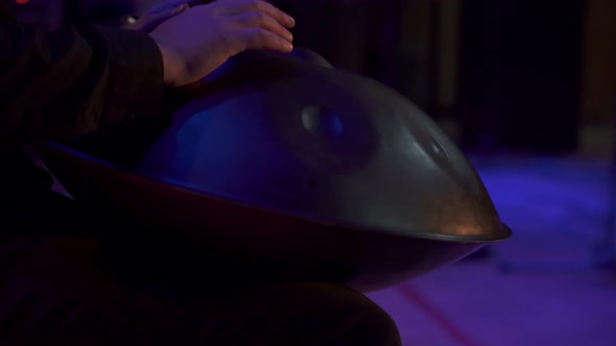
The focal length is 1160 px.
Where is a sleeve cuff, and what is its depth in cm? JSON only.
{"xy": [135, 72], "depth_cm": 130.5}
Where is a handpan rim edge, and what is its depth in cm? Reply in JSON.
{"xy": [289, 215], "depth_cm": 121.8}
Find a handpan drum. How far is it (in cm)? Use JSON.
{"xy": [293, 179], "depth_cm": 123.8}
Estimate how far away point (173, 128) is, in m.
1.316
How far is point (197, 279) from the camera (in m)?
1.334
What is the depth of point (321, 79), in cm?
135.9
